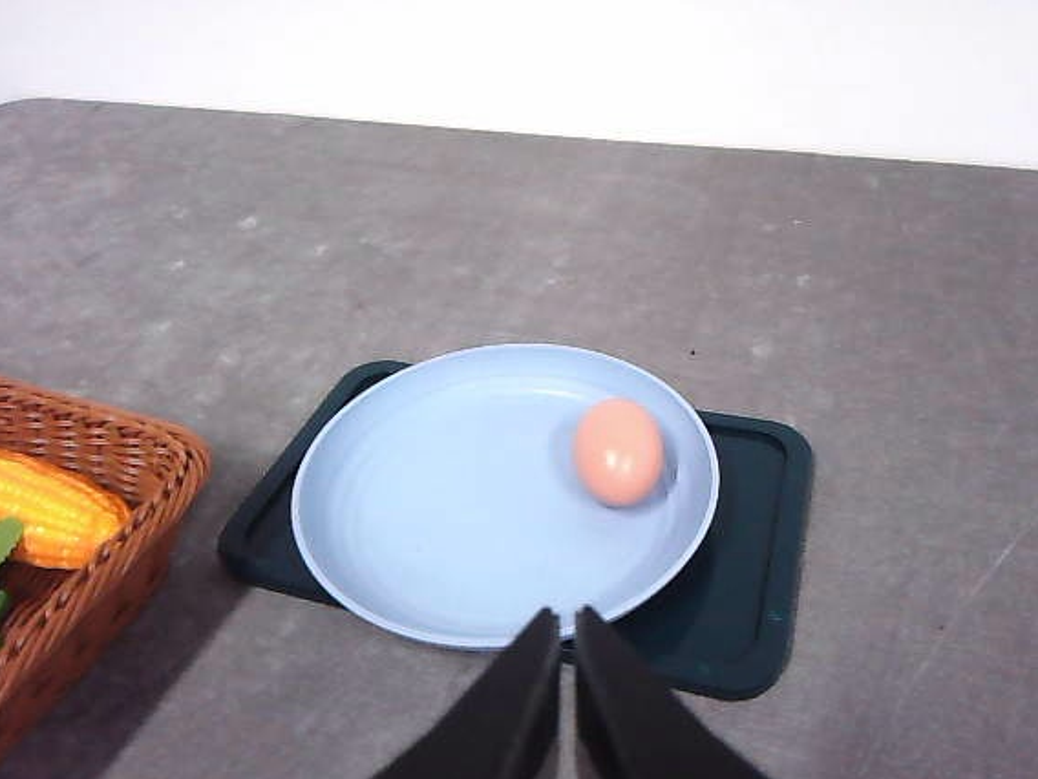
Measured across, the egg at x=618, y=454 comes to 4.3 cm.
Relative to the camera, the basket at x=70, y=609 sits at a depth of 30.5 cm.
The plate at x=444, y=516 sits 40.1 cm from the camera.
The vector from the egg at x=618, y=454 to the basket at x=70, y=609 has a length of 22.7 cm.
